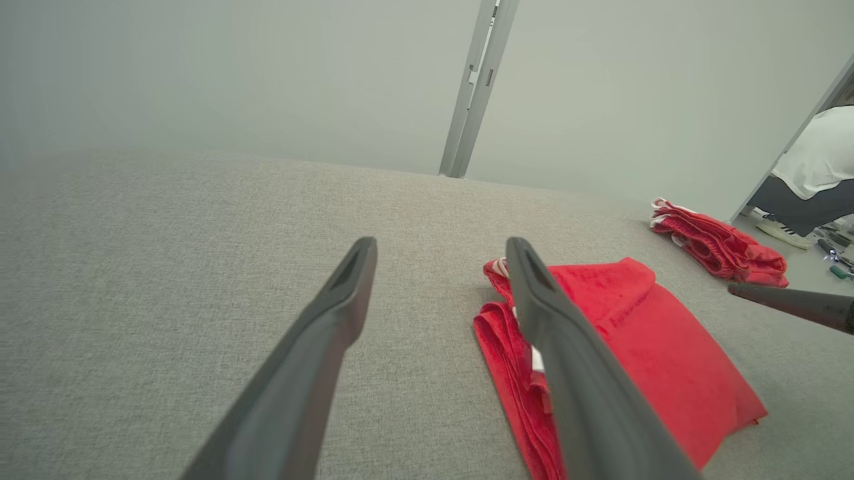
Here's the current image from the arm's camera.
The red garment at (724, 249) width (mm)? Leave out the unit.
66
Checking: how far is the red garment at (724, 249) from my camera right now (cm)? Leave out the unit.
41.0
